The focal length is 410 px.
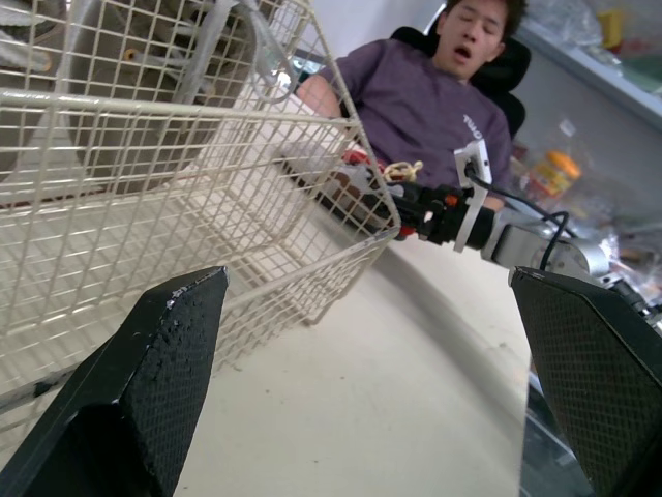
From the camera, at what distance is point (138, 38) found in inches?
8.21

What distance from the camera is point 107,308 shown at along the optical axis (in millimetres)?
212

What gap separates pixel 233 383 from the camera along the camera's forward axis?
0.741ft

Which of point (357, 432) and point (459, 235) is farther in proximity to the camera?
point (459, 235)

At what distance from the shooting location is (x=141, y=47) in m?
0.221

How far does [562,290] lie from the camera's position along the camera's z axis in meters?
0.081

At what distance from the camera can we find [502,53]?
93.1cm

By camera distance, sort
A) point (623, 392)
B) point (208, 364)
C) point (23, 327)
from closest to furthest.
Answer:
1. point (623, 392)
2. point (208, 364)
3. point (23, 327)

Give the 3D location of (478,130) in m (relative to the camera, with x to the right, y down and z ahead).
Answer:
(0.333, -0.265, 0.937)

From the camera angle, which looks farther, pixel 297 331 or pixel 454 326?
pixel 454 326

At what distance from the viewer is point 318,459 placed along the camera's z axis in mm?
220

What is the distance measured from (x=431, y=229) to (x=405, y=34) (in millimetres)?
717

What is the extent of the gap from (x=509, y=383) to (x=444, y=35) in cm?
79.5

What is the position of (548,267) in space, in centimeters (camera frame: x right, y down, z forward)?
(21.1, 2.1, 39.9)

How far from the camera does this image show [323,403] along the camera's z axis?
0.826ft

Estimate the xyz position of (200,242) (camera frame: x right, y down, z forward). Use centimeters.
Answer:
(-9.5, -0.3, 29.2)

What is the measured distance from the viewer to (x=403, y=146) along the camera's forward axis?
3.038ft

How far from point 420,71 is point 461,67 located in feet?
0.304

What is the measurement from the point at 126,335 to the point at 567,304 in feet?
0.261

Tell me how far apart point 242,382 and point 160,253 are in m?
0.097

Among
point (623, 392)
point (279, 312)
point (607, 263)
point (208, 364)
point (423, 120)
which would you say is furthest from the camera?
point (423, 120)

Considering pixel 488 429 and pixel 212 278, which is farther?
pixel 488 429

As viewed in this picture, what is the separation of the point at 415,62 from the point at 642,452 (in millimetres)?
986
